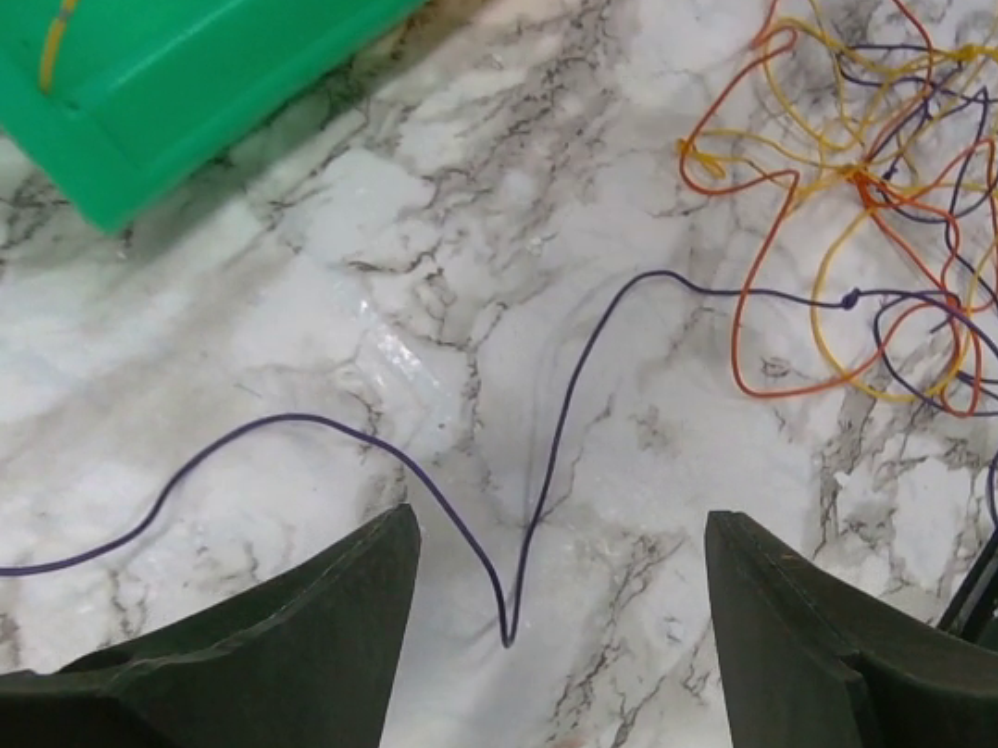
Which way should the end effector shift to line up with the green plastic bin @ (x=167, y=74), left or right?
Left, no doubt.
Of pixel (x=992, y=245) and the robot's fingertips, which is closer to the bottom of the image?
The robot's fingertips are closer to the bottom edge than pixel (x=992, y=245).
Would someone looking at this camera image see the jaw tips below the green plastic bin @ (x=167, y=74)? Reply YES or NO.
YES.
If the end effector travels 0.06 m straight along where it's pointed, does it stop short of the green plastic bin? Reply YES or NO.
YES
